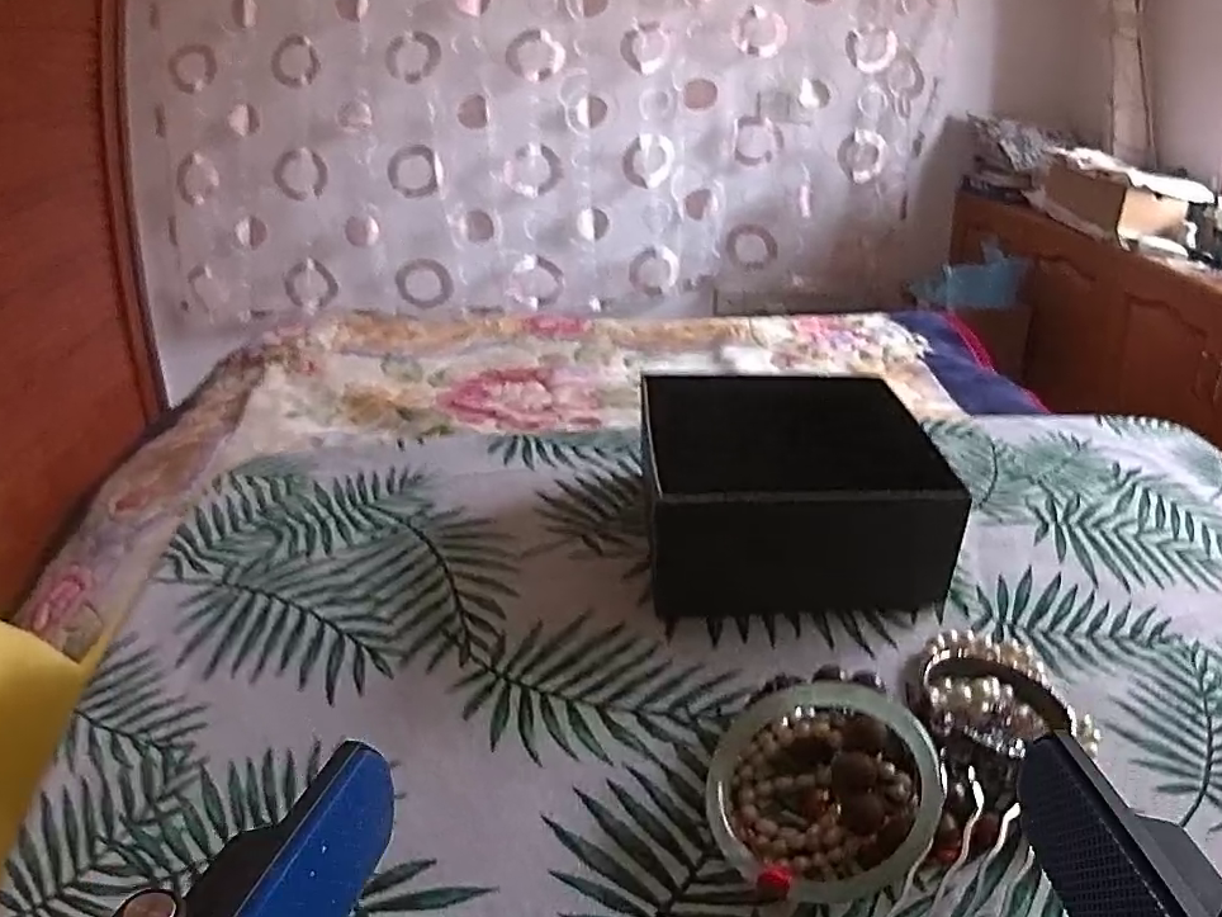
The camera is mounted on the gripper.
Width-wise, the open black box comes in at 125 mm.
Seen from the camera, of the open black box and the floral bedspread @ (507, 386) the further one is the floral bedspread.
